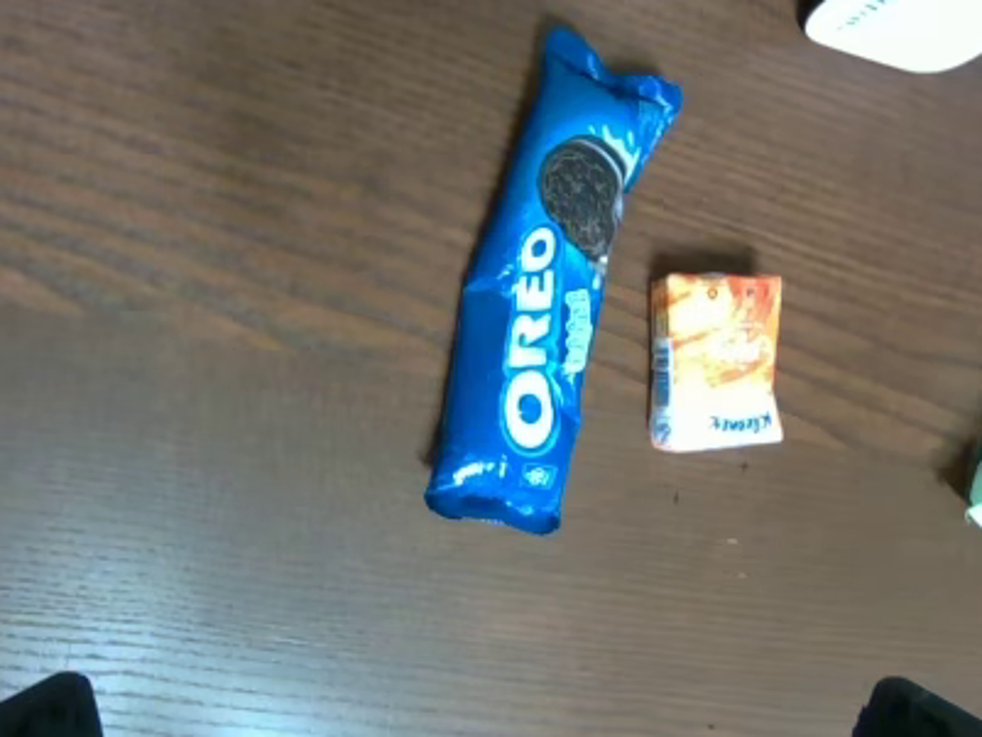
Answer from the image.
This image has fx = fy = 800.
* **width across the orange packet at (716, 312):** 2 inches
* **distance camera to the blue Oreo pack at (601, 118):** 12 inches
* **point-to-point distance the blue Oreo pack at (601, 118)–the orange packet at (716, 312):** 4 inches
